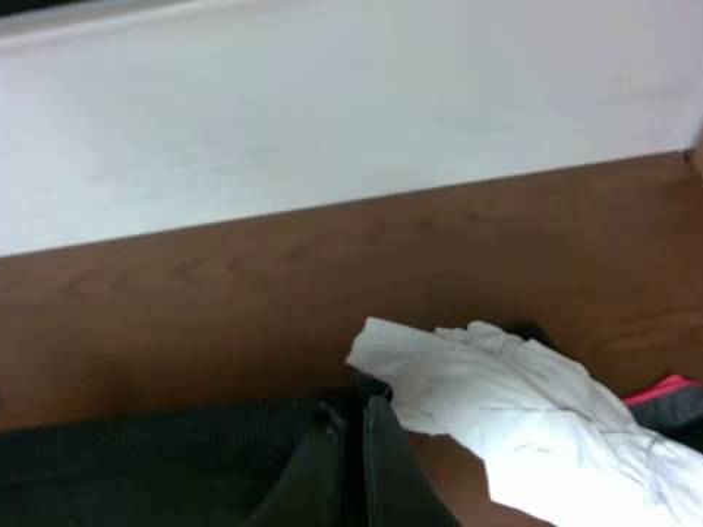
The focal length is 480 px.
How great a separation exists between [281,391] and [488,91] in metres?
0.523

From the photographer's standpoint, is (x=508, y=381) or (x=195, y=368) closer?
(x=508, y=381)

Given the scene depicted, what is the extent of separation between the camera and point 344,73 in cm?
66.1

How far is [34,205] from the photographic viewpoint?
0.804m

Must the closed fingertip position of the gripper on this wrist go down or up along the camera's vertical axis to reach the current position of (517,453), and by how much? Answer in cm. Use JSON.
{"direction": "down", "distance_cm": 17.4}

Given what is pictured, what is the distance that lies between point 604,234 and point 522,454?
385 mm

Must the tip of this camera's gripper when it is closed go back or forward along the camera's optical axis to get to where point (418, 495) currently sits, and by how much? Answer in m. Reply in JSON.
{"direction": "back", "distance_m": 0.036}

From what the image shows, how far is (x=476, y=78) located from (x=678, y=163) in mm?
404

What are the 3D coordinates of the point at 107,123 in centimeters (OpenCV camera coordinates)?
(-35.7, -20.5, 69.6)

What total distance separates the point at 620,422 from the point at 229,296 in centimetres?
56.1

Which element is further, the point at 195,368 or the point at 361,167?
the point at 361,167

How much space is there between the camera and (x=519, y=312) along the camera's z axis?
663 mm

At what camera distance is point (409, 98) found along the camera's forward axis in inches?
27.49

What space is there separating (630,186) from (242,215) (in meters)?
0.664

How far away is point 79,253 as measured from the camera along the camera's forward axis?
2.856ft

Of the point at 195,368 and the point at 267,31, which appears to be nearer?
the point at 267,31

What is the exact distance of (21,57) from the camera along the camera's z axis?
613 millimetres

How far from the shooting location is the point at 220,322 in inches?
28.70

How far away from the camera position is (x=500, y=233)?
75.6 centimetres

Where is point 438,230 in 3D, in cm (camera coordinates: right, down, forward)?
(14.3, -5.4, 77.9)

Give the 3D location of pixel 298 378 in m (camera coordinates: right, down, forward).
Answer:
(-0.073, 0.158, 0.654)

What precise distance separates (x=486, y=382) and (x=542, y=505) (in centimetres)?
13.8

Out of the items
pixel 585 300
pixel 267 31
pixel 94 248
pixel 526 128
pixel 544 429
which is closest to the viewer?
pixel 544 429

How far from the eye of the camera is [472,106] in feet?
2.343

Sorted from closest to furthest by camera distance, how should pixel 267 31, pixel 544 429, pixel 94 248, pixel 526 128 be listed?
1. pixel 544 429
2. pixel 267 31
3. pixel 526 128
4. pixel 94 248

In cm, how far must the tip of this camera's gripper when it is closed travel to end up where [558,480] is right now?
49.4

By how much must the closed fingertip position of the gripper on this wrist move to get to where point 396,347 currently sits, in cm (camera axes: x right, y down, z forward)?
(6.0, 7.9, 54.8)
